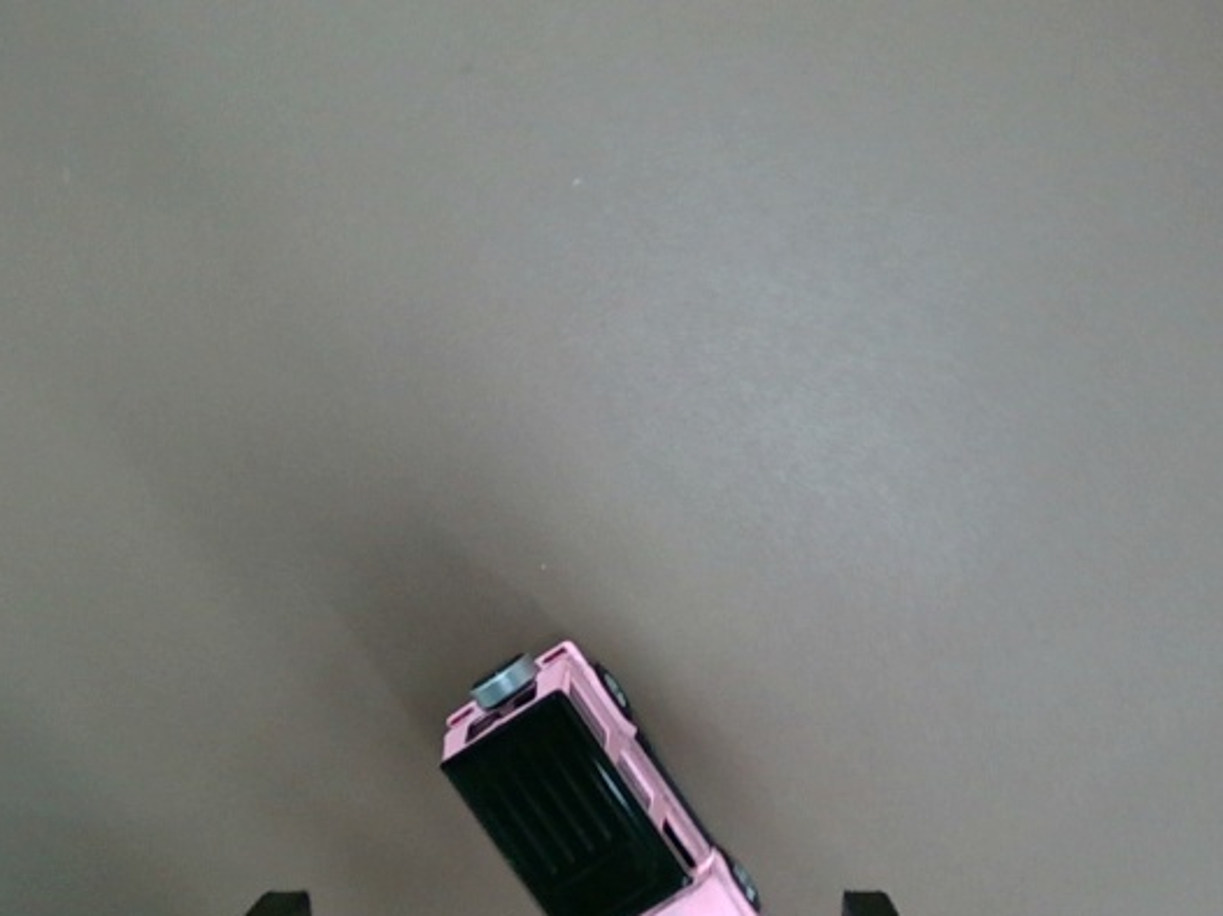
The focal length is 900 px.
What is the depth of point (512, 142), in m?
0.283
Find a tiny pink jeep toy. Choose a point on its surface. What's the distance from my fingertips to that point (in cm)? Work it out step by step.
Where the fingertips would meet: pixel (578, 908), depth ≈ 16.4 cm
Tiny pink jeep toy: pixel (547, 756), depth ≈ 25.5 cm
Forward = object depth − fingertip depth = 25.5 − 16.4 = 9.1 cm
Right of the fingertips ≈ -1.4 cm
Down from the fingertips ≈ -0.9 cm
Total distance = √(forward² + right² + down²) = √(9.1² + (-1.4)² + (-0.9)²) = 9.3 cm
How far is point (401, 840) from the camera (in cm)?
31.1
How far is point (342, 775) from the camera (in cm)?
30.8
